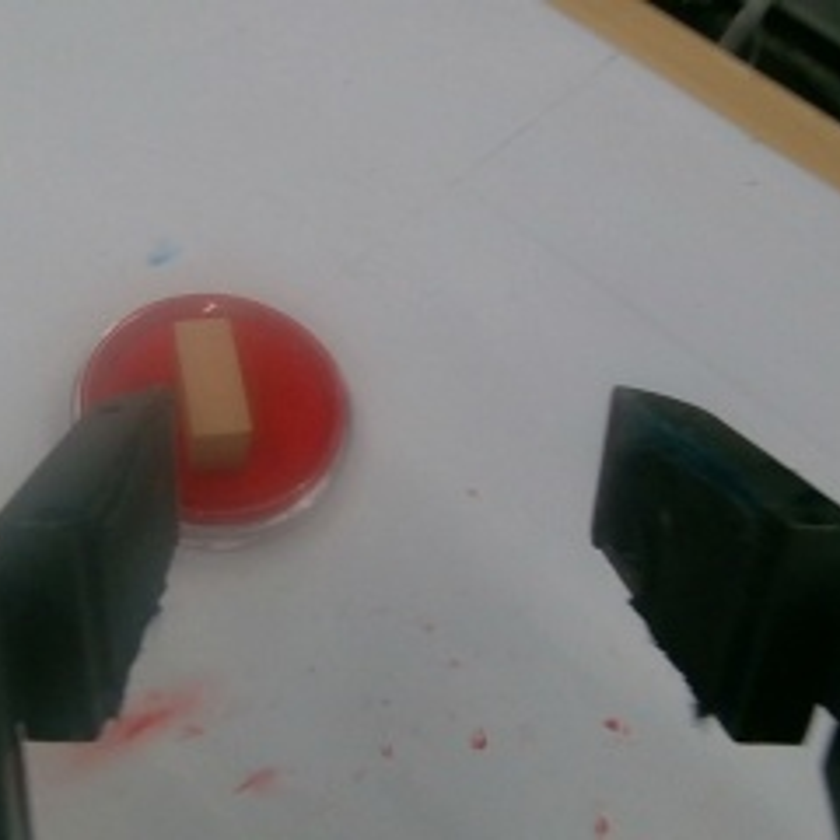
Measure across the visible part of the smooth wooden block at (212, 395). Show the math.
True span ~ 3.9 cm
Edge pixels: (202, 321), (223, 467)
Span in the image = sqrt((223 - 202)**2 + (467 - 321)**2) = 148 px
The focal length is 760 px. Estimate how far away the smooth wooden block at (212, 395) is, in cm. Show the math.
Depth = focal length * true span / span in the image = 760 * 3.9 / 148 = 20.0 cm
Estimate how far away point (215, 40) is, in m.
0.322
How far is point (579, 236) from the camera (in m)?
0.305
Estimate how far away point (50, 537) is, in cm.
6.9
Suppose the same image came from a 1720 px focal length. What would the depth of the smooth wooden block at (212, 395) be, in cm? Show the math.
Depth = focal length * true span / span in the image = 1720 * 3.9 / 148 = 45.3 cm
